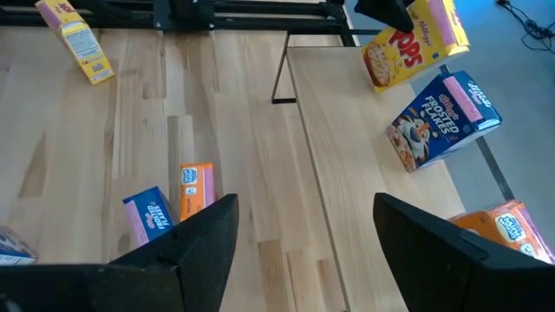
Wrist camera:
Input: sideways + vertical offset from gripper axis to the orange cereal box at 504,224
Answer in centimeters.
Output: Right by 17.9 centimeters, then down by 8.4 centimeters.
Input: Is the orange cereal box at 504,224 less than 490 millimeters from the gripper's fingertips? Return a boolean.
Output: True
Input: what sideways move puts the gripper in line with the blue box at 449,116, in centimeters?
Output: Right by 17.1 centimeters.
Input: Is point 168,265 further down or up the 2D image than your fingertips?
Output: Down.
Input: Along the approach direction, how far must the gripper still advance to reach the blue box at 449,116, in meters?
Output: 0.206 meters.
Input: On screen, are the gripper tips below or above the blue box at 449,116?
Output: Below.
